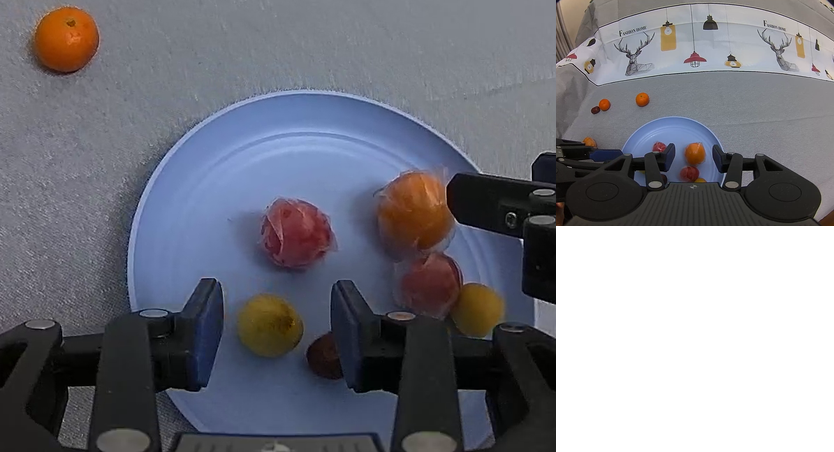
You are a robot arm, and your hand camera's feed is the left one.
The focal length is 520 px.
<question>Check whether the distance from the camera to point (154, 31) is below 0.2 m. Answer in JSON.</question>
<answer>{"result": false}</answer>
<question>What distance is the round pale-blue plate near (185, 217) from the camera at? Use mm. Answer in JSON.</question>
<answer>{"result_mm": 241}</answer>
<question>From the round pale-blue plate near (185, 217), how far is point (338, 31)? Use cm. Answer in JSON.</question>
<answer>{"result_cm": 18.0}</answer>
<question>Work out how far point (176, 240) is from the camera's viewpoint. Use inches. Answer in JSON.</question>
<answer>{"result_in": 9.3}</answer>
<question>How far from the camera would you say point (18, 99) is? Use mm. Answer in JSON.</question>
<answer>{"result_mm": 256}</answer>
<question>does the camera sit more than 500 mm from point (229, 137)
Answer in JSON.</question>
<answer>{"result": false}</answer>
